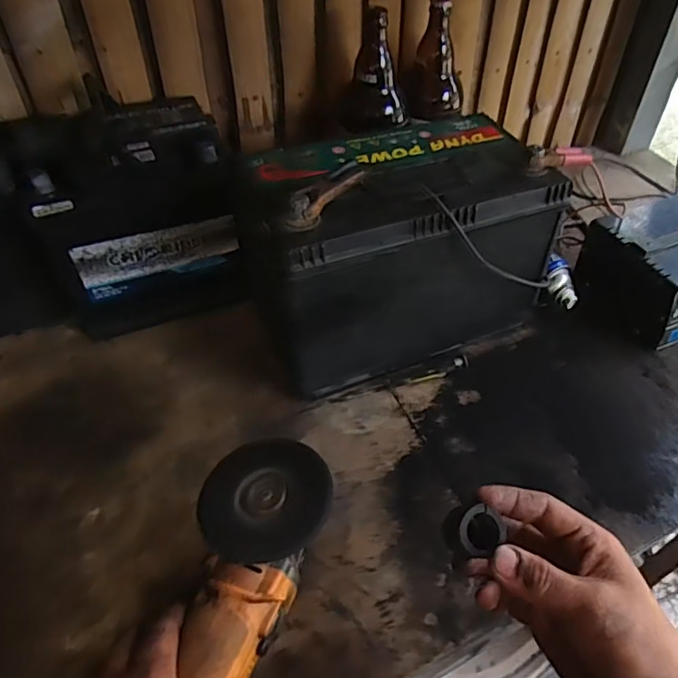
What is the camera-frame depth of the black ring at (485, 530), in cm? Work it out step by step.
Edges: (481, 502), (481, 558)
Physical size parallel to the image plane ~ 3.2 cm
Size in the image = 558 - 502 = 56 px
Focal length ~ 550 px
Depth = focal length * physical size / size in the image = 550 * 3.2 / 56 = 31.4 cm
